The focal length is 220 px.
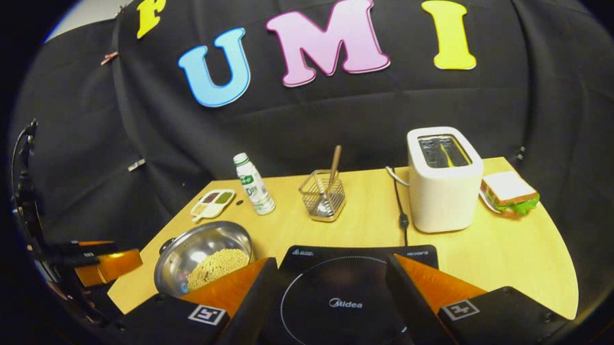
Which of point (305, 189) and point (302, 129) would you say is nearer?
point (305, 189)

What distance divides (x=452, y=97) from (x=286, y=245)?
74.9 cm

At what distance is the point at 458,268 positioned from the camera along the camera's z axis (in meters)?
0.28

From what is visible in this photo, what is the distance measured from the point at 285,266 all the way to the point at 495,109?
89.8 cm

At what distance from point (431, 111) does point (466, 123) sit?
0.506 ft

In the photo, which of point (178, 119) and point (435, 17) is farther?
point (178, 119)

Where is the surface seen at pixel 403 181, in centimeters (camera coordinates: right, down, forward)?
(26.5, 3.0, 56.2)

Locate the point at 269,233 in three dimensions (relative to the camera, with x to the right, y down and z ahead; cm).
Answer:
(-10.0, 18.3, 55.2)

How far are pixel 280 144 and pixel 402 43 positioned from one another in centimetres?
62.9

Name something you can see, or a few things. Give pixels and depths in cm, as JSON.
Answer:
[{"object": "sandwich", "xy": [508, 192], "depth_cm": 31.0}, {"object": "pot", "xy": [200, 251], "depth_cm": 47.4}, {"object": "cooktop", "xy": [335, 302], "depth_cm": 27.0}]

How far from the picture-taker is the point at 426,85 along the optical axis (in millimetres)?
602

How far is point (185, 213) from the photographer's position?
753 millimetres

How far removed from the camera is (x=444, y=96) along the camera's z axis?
603 millimetres

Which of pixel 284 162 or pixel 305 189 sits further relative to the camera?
pixel 284 162

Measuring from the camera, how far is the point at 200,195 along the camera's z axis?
88.2cm

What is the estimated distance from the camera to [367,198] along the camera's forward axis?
570 millimetres

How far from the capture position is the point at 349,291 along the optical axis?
11.11 inches

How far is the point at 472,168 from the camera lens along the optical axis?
0.935 ft
